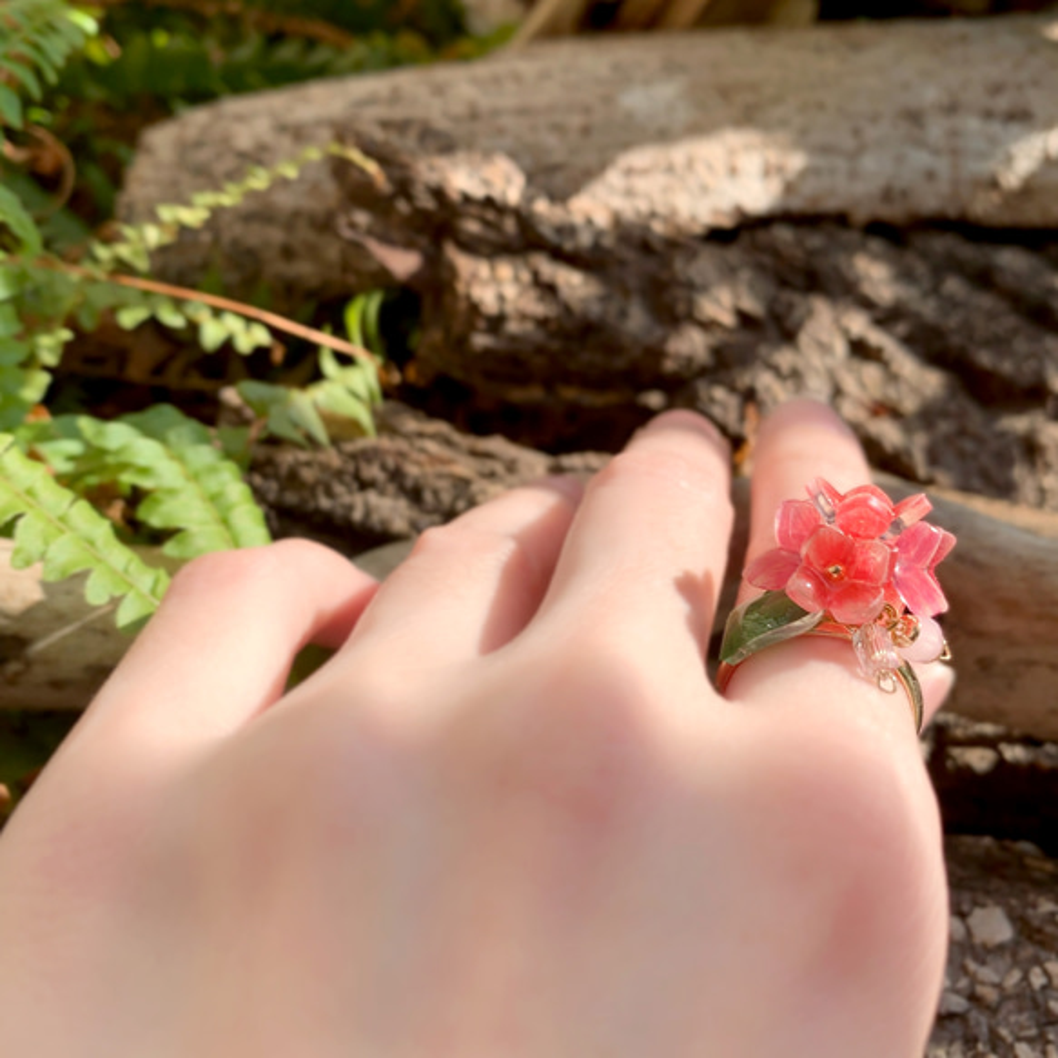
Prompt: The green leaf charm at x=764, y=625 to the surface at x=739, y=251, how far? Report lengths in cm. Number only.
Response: 14.3

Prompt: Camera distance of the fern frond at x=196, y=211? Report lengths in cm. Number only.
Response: 27.2

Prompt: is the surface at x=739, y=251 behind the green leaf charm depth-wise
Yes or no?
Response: Yes.

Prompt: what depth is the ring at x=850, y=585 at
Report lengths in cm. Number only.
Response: 17.8

